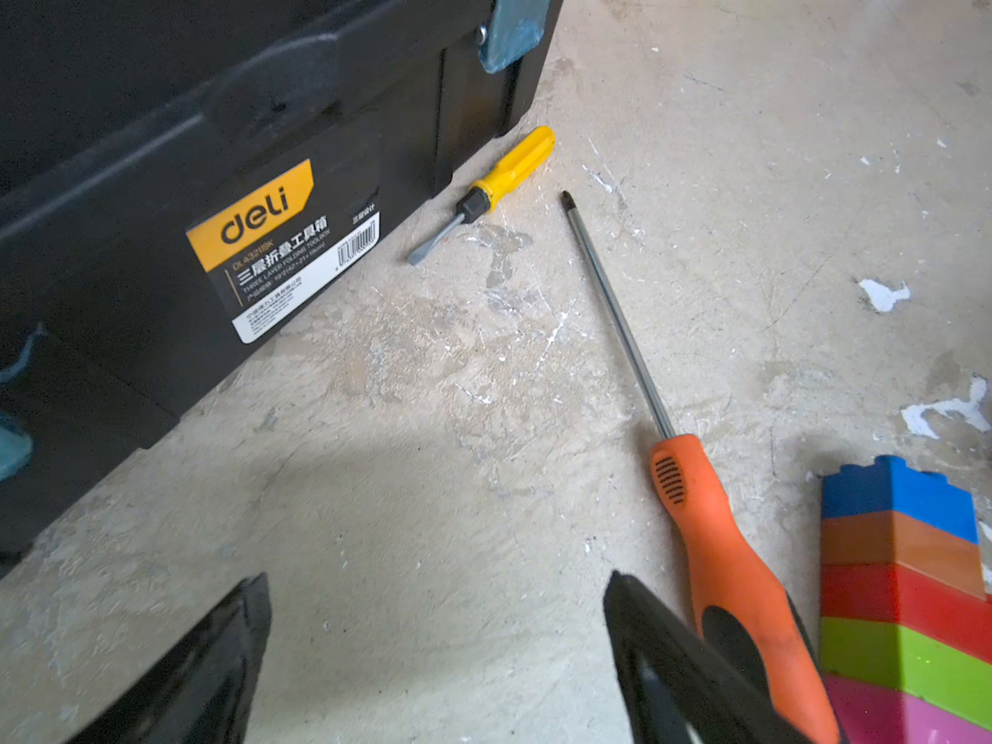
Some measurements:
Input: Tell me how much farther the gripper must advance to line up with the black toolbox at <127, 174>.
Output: Approx. 44 mm.
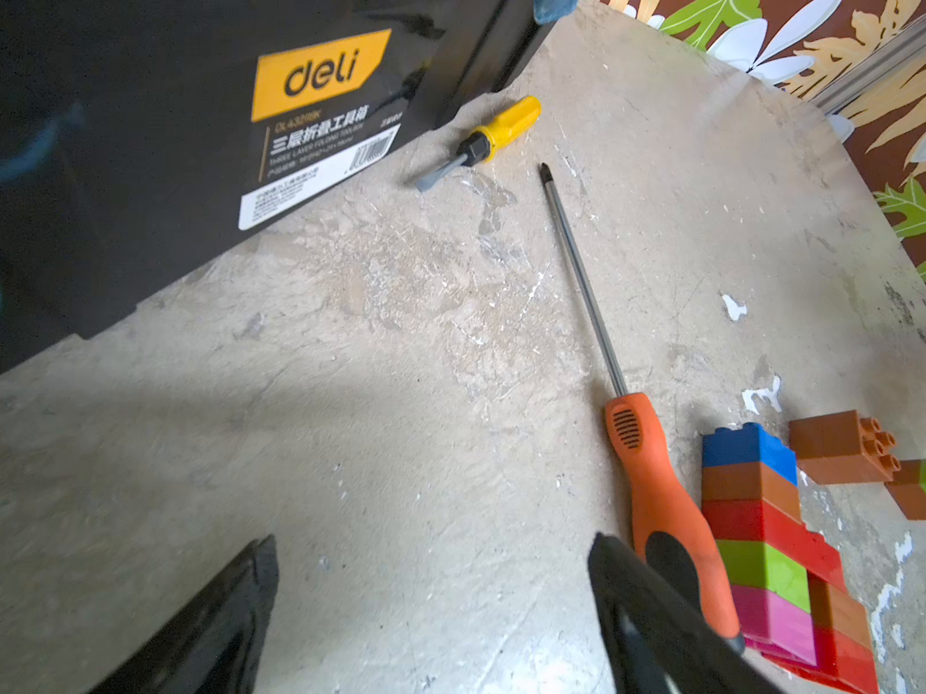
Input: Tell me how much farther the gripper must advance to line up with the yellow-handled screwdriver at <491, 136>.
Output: Approx. 184 mm.
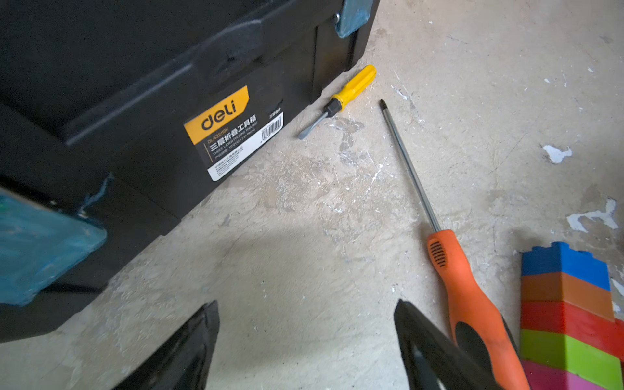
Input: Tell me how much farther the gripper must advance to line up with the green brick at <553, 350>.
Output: Approx. 19 mm.
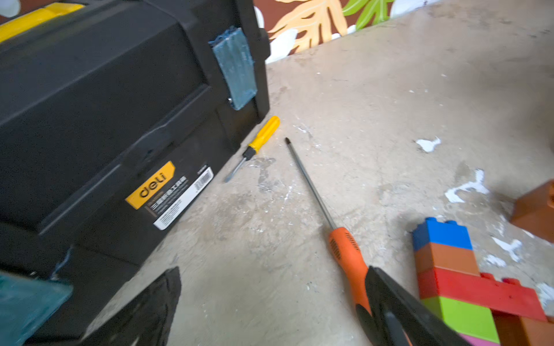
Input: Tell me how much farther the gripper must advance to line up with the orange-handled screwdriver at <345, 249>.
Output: Approx. 66 mm.
